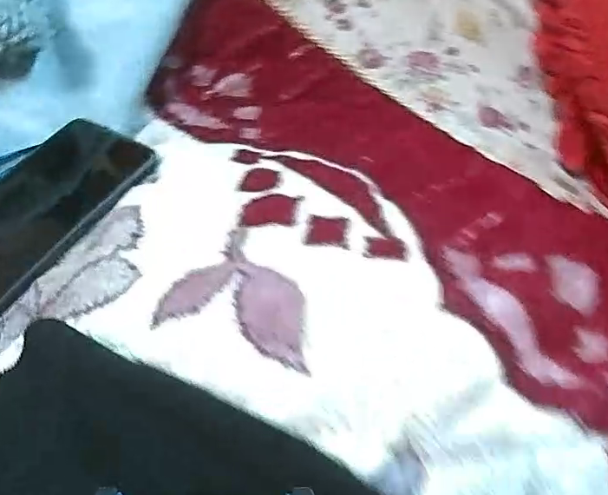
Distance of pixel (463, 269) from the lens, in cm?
Close to 23.2 centimeters.

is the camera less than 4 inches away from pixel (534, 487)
Nope.

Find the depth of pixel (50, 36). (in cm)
It's about 30.5 centimeters away.

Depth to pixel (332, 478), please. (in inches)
It's 5.5 inches away.

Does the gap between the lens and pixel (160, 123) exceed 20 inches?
Nope.

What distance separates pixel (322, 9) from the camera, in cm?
Close to 46.1 centimeters.

